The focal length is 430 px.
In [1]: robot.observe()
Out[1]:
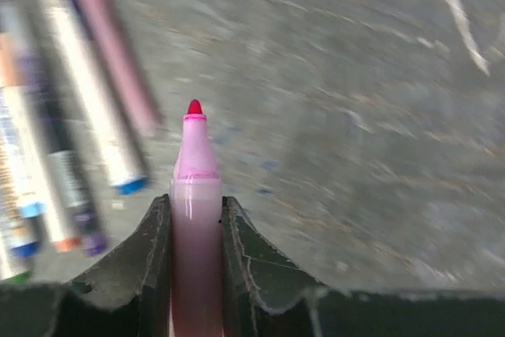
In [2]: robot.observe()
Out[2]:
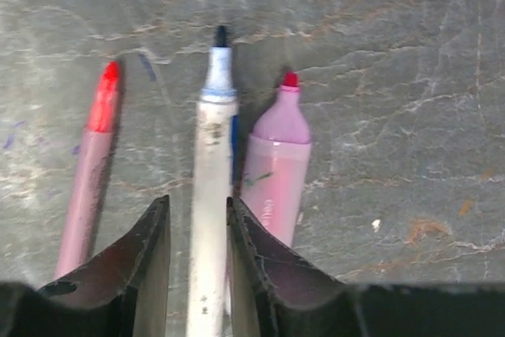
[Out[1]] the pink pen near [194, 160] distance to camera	127 millimeters.
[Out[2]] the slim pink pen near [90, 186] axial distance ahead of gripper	20 millimeters.
